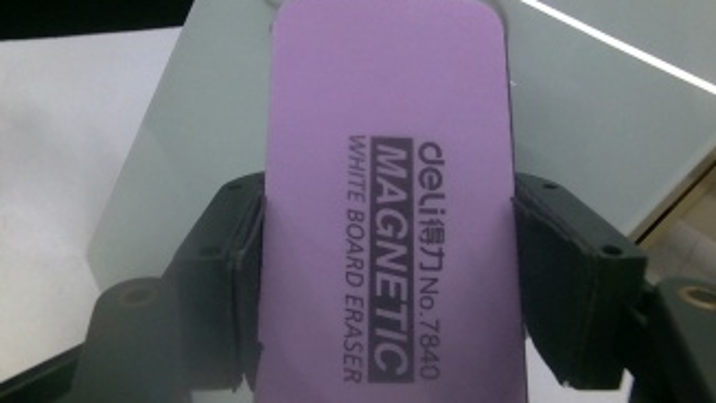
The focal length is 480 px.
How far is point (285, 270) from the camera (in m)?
0.088
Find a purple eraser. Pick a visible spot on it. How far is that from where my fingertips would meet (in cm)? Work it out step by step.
Where the fingertips would meet: pixel (380, 207), depth ~ 11.2 cm
Purple eraser: pixel (393, 331), depth ~ 8.5 cm
Forward = object depth - fingertip depth = 8.5 - 11.2 = -2.7 cm
Right of the fingertips ~ 0.0 cm
Down from the fingertips ~ 2.1 cm
Total distance = sqrt(forward**2 + right**2 + down**2) = sqrt((-2.7)**2 + 0.0**2 + 2.1**2) = 3.4 cm
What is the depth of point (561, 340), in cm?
7.6
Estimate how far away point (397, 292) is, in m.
0.086
